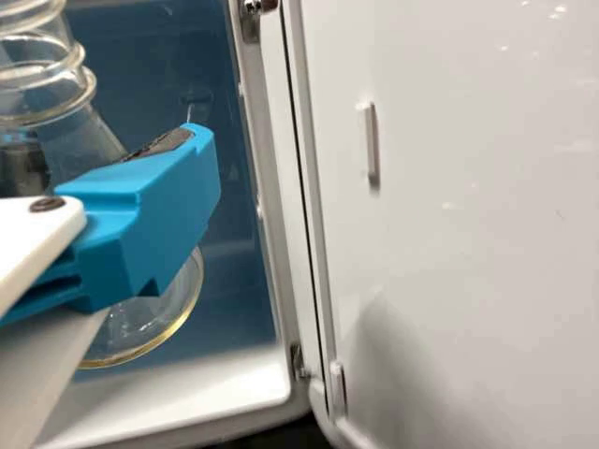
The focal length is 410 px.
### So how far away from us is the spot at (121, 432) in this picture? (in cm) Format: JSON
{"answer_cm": 33.1}

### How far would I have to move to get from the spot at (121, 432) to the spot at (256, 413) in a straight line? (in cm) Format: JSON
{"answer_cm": 10.9}

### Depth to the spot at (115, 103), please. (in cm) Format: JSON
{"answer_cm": 44.3}

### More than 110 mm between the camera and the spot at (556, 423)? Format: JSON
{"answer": true}

